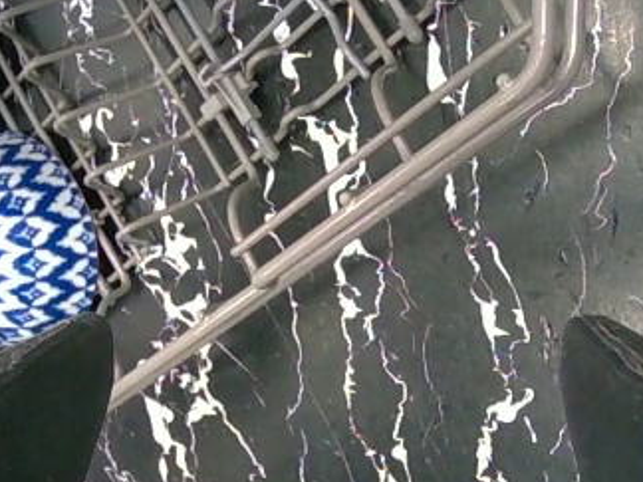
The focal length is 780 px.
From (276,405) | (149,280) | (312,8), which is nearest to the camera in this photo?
(312,8)

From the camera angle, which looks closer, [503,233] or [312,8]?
[503,233]

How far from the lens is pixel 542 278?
0.982 ft

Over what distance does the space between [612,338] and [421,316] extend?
207mm

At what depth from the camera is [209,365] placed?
0.396m

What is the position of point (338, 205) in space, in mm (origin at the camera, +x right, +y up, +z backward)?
(8, 16, -341)

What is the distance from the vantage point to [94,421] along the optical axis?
141 mm

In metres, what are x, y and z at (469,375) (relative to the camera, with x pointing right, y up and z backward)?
(0.062, -0.056, -0.324)

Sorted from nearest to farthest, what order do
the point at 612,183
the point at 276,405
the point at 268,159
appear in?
the point at 612,183, the point at 268,159, the point at 276,405

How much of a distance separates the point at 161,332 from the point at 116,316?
0.032 metres

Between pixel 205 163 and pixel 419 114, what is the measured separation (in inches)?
4.47

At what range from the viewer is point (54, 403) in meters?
0.123

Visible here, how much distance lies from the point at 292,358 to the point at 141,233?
10.3cm

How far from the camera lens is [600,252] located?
0.938ft

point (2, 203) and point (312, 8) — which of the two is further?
point (2, 203)

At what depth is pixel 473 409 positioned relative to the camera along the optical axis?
1.068ft

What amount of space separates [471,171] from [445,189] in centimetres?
1.3

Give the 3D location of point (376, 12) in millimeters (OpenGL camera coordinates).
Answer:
(22, 92, -315)

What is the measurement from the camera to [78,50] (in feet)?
1.210

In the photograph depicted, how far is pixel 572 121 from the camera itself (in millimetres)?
282

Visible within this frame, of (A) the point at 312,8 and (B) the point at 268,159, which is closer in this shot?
(A) the point at 312,8

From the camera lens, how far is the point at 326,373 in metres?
0.361

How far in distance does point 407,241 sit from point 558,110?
83 millimetres
